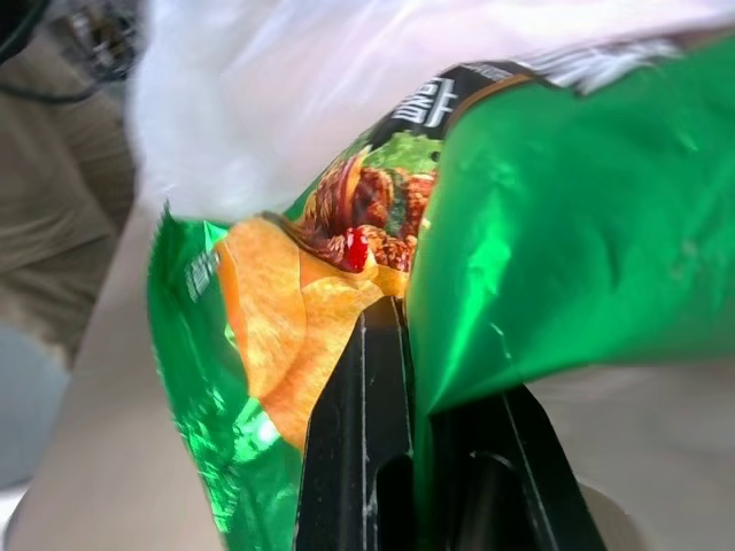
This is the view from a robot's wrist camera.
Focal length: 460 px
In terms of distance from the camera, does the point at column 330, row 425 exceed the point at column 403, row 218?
no

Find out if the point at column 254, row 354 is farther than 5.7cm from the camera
yes

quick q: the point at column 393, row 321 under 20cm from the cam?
yes

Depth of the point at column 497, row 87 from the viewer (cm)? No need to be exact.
11cm

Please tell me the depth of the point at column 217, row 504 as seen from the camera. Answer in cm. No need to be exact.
11cm

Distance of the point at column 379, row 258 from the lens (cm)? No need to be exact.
11cm

